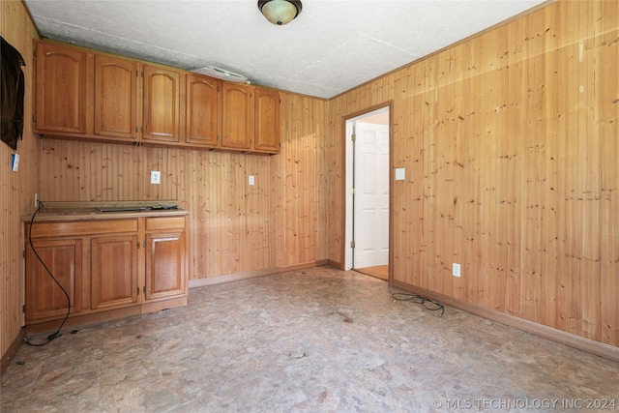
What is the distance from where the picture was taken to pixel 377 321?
8.63ft

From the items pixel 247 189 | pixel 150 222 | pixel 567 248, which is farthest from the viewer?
pixel 247 189

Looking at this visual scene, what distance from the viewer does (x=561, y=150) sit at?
2.22 m

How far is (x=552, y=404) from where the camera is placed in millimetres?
1598

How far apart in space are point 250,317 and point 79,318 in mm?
1378

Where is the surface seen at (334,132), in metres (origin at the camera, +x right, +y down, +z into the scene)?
(0.37, -1.09, 4.51)

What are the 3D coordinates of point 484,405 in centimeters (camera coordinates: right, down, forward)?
(91, 104, 159)

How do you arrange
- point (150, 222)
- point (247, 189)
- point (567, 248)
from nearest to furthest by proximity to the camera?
point (567, 248)
point (150, 222)
point (247, 189)

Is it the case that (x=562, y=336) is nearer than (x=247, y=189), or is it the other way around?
(x=562, y=336)

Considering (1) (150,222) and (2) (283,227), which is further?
(2) (283,227)

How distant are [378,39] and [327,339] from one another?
2627 millimetres

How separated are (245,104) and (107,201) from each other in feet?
5.93

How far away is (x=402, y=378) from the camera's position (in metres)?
1.82

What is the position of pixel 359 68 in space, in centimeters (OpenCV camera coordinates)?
(56, -157, 344)

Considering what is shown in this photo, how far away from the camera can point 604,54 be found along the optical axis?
2.03m

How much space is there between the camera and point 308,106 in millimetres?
4438

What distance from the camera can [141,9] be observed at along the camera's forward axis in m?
2.35

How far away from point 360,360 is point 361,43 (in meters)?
2.69

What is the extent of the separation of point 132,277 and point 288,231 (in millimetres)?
2086

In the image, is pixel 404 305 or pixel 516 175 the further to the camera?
pixel 404 305

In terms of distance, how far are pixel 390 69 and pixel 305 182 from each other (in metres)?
1.85

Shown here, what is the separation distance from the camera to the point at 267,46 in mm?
2951

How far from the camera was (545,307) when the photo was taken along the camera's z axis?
7.61ft
